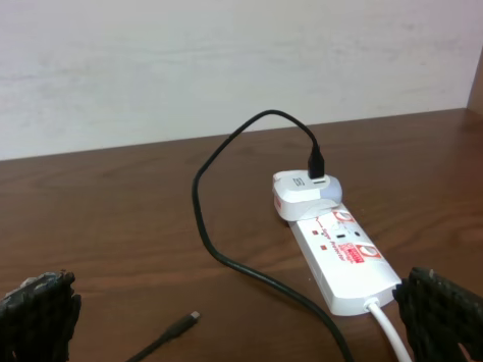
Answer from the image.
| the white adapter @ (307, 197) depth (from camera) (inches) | 13.4 |
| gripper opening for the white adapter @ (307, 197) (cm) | 7.0 |
